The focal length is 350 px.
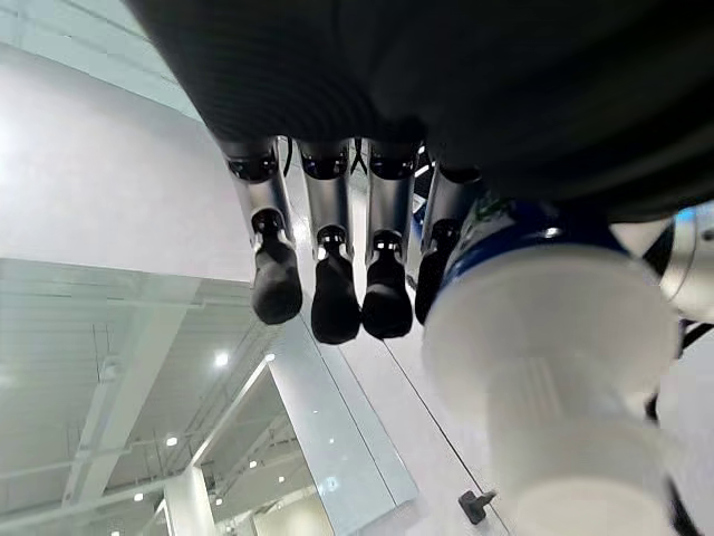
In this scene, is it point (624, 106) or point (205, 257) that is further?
point (205, 257)

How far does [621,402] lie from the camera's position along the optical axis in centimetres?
6.2

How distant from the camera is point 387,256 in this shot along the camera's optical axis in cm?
12.5

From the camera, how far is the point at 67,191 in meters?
1.044

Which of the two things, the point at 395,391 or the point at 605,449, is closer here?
the point at 605,449

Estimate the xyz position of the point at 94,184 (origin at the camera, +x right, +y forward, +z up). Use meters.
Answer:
(-0.851, 1.085, 0.335)

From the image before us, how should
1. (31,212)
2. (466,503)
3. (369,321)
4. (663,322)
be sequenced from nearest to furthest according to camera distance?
(663,322)
(369,321)
(466,503)
(31,212)

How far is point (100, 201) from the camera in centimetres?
109.1

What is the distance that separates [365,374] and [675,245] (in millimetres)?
879

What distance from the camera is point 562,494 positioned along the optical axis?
54mm

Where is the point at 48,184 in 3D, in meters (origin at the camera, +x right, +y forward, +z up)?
(-0.942, 1.019, 0.317)

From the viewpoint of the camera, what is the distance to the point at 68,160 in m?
1.055

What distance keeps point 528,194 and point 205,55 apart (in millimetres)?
69

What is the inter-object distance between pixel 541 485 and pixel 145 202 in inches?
54.51

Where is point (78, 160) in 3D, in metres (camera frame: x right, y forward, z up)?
(-0.890, 1.069, 0.409)

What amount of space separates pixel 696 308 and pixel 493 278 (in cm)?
24.0

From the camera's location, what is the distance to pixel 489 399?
0.240ft

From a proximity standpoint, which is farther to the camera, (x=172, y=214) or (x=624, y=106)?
(x=172, y=214)

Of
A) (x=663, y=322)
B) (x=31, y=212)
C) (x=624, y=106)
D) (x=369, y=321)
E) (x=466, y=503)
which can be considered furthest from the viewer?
(x=31, y=212)

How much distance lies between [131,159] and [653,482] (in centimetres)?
145.2

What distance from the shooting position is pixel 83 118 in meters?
1.092

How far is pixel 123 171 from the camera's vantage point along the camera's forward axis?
113.4 centimetres

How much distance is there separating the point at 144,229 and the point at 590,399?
1358 millimetres
